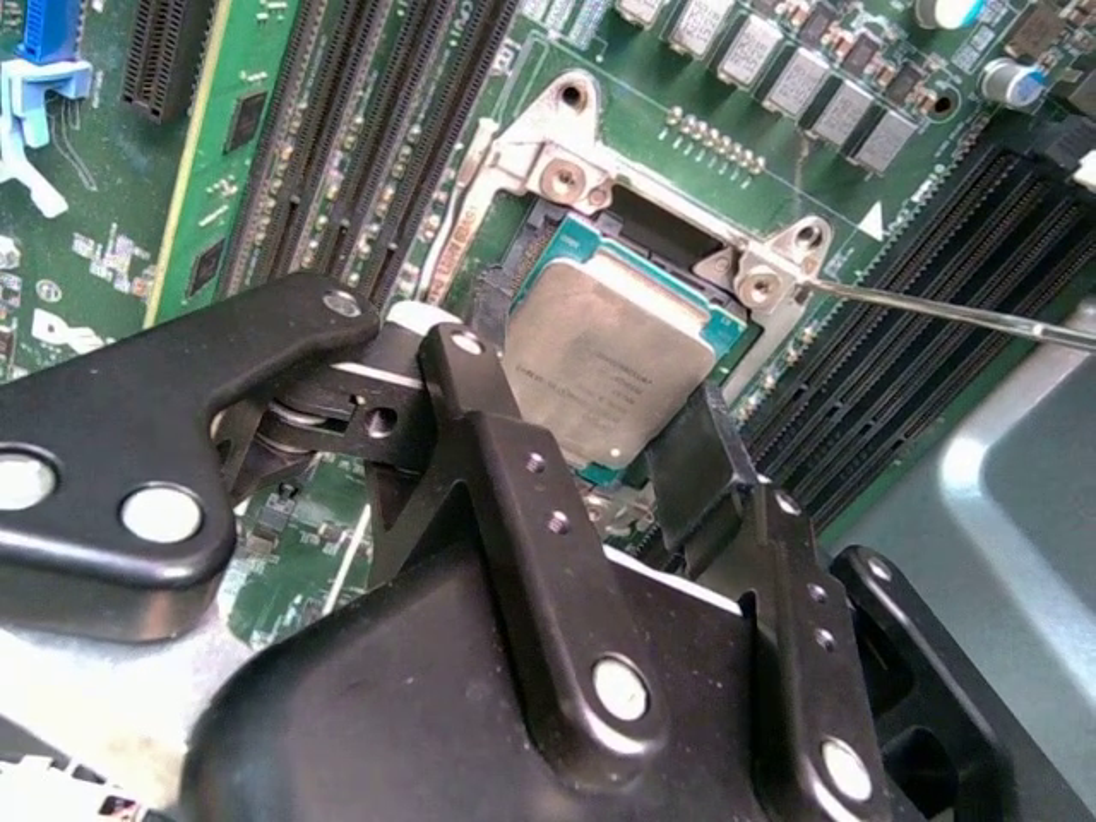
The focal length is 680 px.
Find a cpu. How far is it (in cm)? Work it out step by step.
Pixel: (603, 343)
Opposite edges: (512, 300), (681, 408)
Apparent size = √((681 - 512)² + (408 - 300)²) = 201 px
Real size ≈ 4.4 cm
Depth = focal length · real size / apparent size = 680 · 4.4 / 201 = 14.9 cm
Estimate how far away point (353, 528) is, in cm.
18.4
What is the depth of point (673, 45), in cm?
11.7
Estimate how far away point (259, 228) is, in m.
0.135
